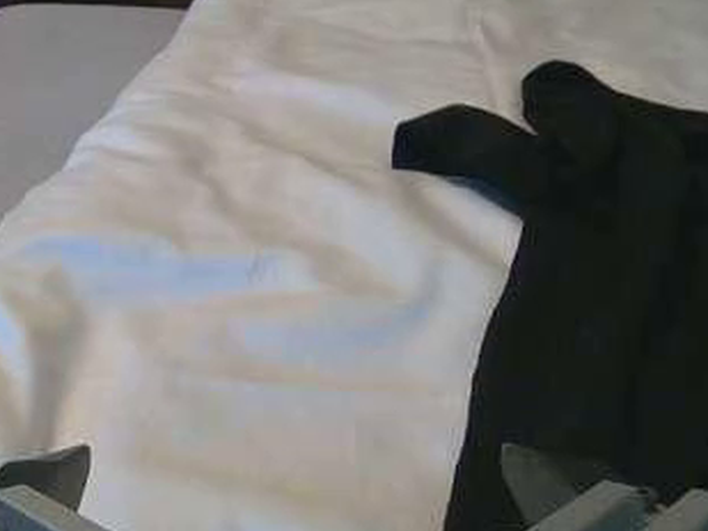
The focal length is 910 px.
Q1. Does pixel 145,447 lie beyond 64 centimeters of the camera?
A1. No.

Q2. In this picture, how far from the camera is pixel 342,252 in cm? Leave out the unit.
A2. 47.3

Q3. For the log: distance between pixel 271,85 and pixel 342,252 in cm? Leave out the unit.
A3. 26.4

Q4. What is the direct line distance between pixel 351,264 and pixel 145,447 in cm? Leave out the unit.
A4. 15.5

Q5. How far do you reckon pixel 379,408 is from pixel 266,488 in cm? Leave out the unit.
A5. 6.5

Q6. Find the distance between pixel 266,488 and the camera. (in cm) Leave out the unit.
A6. 33.8

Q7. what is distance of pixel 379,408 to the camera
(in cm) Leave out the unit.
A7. 38.0

